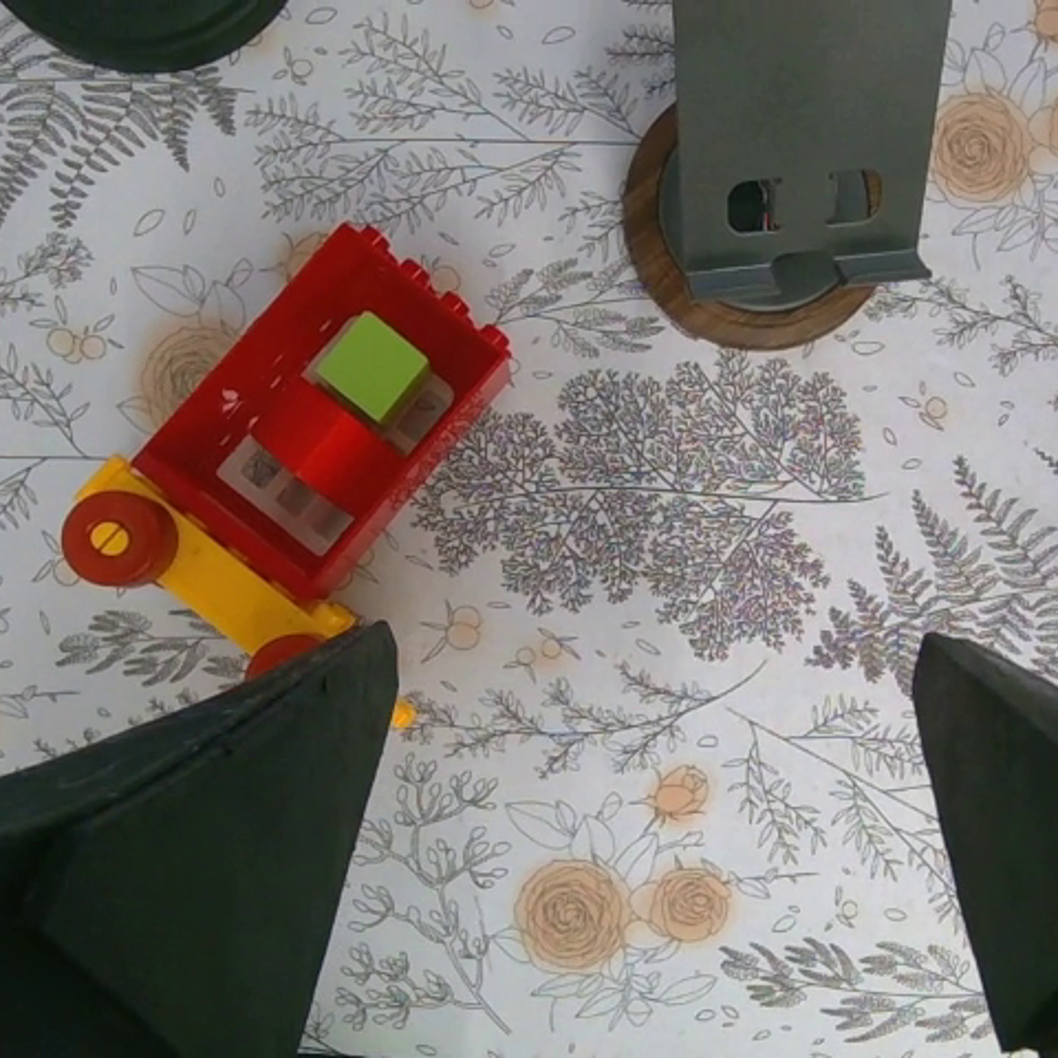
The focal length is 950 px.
1. Hey, the place where the green block at (369, 364) is: how would the wooden coaster at (726, 331) have to move to get there, in the camera's left/right, up/down and forward/back? (Unit: cm) Positive means right and up and forward.
(-11.2, -1.7, -3.3)
2. If the fingers spread to 4 cm, is the green block at (369, 364) too wide for them? (Y/N)
N.
